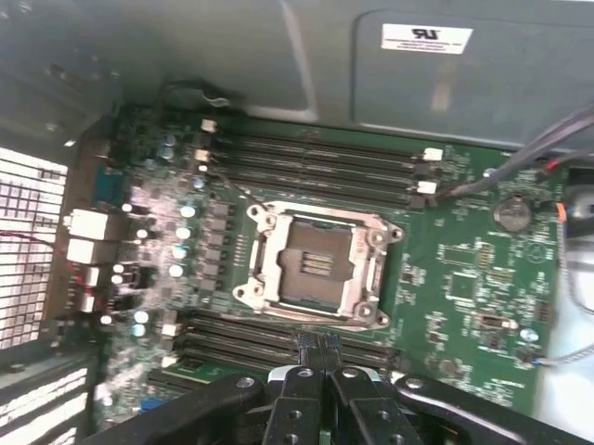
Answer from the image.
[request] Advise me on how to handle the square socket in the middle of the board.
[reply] Avoid touching the contacts inside
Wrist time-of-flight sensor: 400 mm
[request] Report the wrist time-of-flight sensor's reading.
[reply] The wrist time-of-flight sensor reads 400 mm.
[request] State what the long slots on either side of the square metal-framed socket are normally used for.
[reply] Holding memory modules
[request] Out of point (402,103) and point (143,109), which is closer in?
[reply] Point (402,103).
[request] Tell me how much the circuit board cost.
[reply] Can't tell from the photo
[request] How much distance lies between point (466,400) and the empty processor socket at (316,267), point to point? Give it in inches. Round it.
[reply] About 6 inches.
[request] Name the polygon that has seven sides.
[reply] A heptagon
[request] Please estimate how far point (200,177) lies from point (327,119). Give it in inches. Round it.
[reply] About 4 inches.
